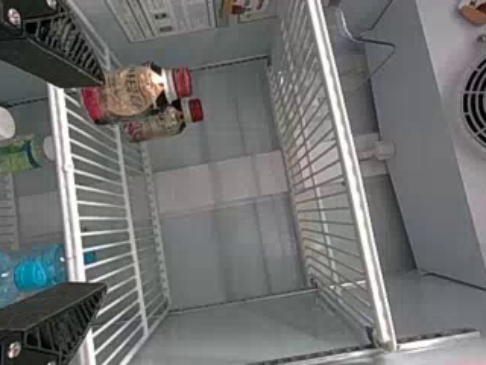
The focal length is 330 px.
Estimate the actual length of the bottle seen at column 143, row 87. Roughly is fine.
My estimate is 13 cm.
Give your best guess for how wide the bottle seen at column 143, row 87 is. Roughly is fine.
6 cm wide.
How far back from the lens is the bottle seen at column 143, row 87? Roughly is fine.
Roughly 38 cm from the viewpoint.
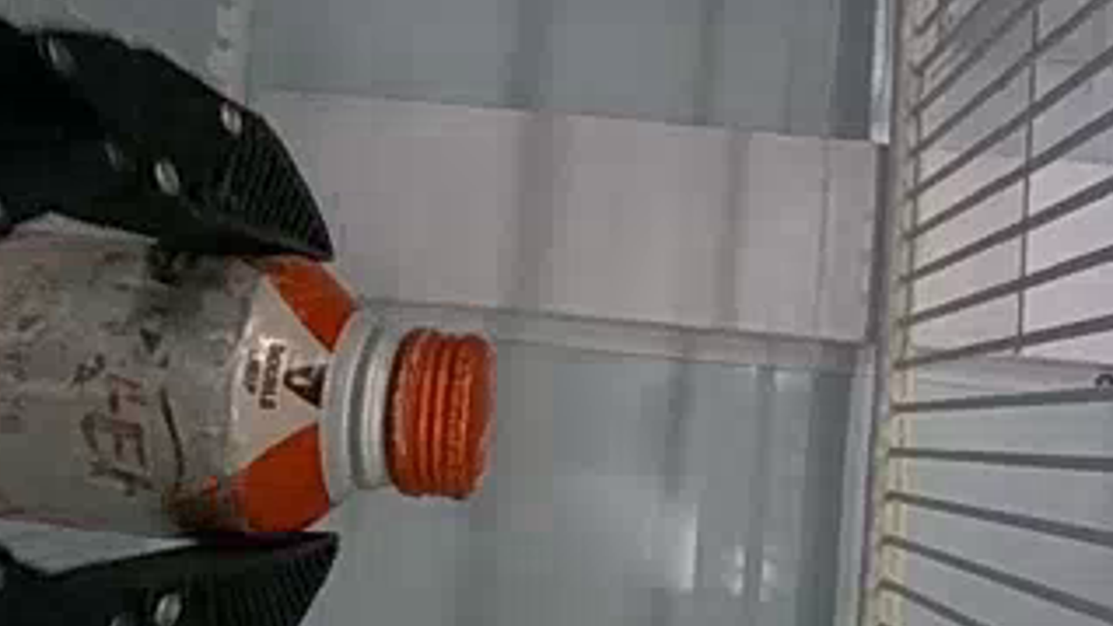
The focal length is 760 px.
Estimate the actual length of the orange cap. Roughly is fine.
My estimate is 3 cm.
Give your best guess for how wide the orange cap is. Roughly is fine.
2 cm wide.
How far back from the lens is the bottle? Roughly is fine.
Roughly 14 cm from the viewpoint.
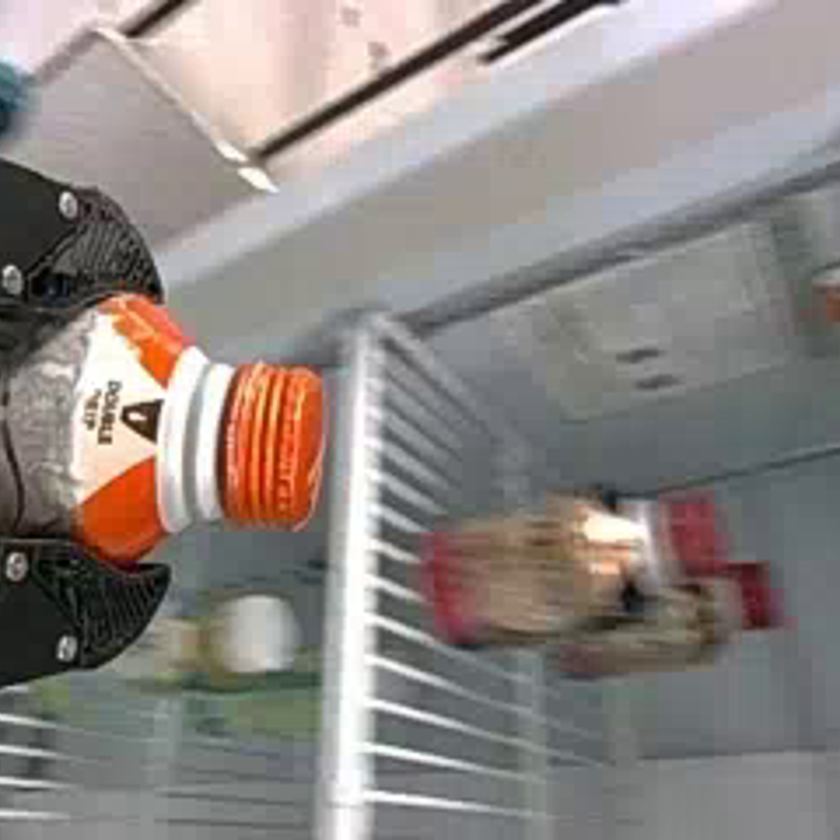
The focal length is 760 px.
How far back from the lens is the bottle seen at column 85, row 435? Roughly is fine.
Roughly 15 cm from the viewpoint.
